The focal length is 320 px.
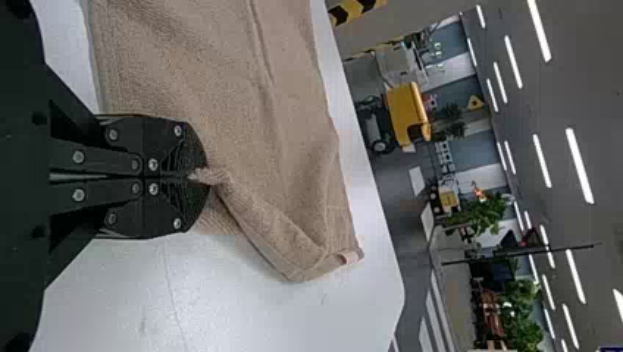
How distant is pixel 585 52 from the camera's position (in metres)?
3.984

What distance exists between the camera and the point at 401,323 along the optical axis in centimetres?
339.6

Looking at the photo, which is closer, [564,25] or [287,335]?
[287,335]

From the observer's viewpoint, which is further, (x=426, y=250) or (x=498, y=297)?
(x=498, y=297)

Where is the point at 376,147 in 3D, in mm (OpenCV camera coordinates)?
(765, -346, 4038)

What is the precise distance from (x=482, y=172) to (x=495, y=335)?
732.3cm

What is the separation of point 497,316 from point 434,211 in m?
4.940

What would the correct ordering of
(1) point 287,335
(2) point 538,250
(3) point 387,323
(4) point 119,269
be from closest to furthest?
(4) point 119,269 < (1) point 287,335 < (3) point 387,323 < (2) point 538,250

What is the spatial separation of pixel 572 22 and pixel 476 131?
10.463m

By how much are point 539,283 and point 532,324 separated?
123.36 inches

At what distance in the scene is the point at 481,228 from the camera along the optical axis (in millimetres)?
8020

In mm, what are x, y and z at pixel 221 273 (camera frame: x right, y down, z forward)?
(-76, 79, 254)

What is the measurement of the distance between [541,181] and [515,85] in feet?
8.221

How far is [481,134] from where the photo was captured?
45.619 feet

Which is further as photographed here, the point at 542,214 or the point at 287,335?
the point at 542,214

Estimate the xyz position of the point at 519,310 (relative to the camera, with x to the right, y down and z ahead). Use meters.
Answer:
(6.983, 4.672, 10.866)

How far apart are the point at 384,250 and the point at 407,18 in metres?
2.238

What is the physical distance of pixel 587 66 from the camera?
4059 mm

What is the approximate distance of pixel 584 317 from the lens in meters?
7.530

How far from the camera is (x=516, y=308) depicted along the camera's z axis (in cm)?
1092.3

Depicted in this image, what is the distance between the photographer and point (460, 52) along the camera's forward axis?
12.776m

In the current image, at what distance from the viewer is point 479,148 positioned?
45.996 ft

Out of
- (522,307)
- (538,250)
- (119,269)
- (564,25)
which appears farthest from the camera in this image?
(522,307)
